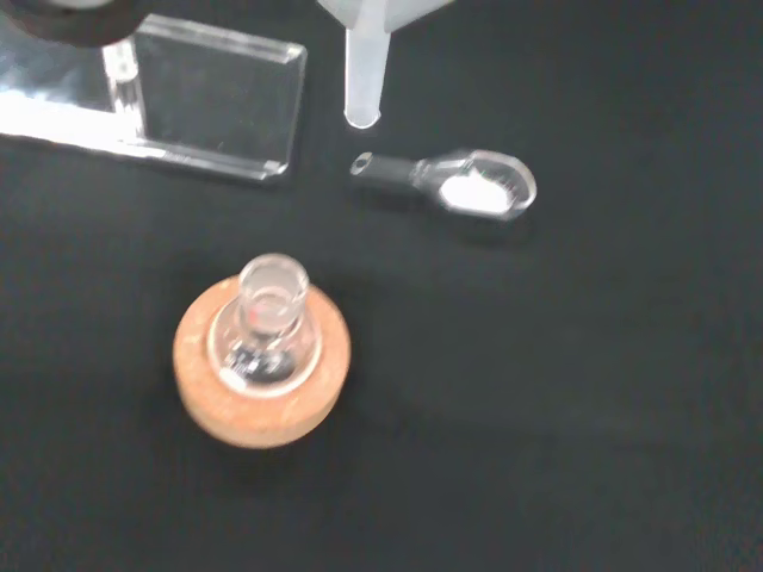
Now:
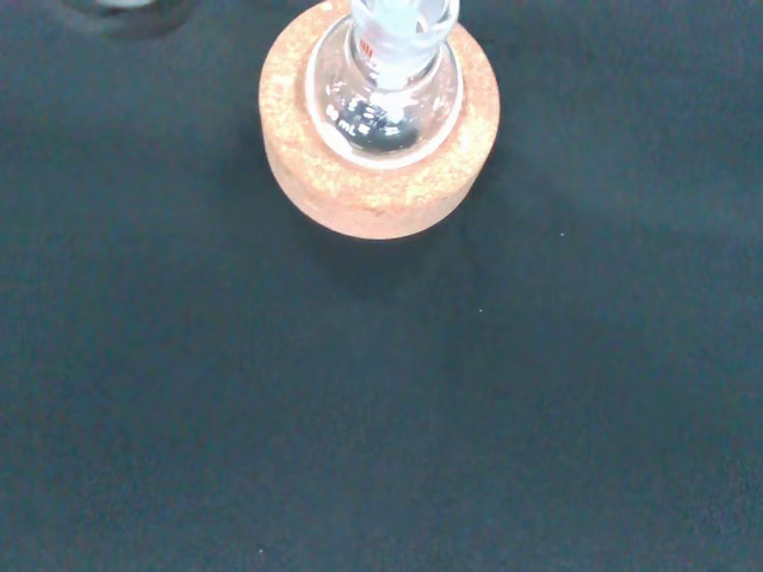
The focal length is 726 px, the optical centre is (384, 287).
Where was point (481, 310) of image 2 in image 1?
[345, 497]
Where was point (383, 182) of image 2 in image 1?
[265, 407]
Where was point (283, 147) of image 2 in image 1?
[191, 386]
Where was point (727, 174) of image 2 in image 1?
[521, 381]
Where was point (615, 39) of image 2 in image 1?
[436, 288]
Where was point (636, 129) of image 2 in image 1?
[454, 351]
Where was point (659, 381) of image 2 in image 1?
[481, 544]
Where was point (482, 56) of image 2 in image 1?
[336, 313]
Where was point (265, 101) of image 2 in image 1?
[178, 355]
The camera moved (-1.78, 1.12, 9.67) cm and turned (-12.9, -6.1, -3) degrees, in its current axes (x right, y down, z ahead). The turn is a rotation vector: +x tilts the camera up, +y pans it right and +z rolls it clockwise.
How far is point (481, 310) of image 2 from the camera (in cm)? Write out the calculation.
Same point in image 1: (345, 497)
Lens distortion: small
With the camera's turn undone = (345, 497) rotated by (12.9, 6.1, 3) degrees = (416, 328)
Parallax in x = 416 − 481 = -65 px
Pixels from centre = 416 − 384 = 32 px
Depth = (focal length × move right − pixels from centre × move ahead) / parallax = (726 × (-1.78) − 32 × 9.67) / (-65) = (-1292.28 − 309.44) / (-65) = -1601.72 / (-65) = 24.6 cm
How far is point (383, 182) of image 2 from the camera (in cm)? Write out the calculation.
Same point in image 1: (265, 407)
Lens distortion: small
With the camera's turn undone = (265, 407) rotated by (12.9, 6.1, 3) degrees = (343, 238)
Parallax in y = 238 − 182 = 56 px
Pixels from centre = 238 − 287 = -49 px
Depth = (focal length × move down − pixels from centre × move ahead) / parallax = (726 × 1.12 − (-49) × 9.67) / 56 = (813.12 − (-473.83)) / 56 = 1286.95 / 56 = 23.0 cm
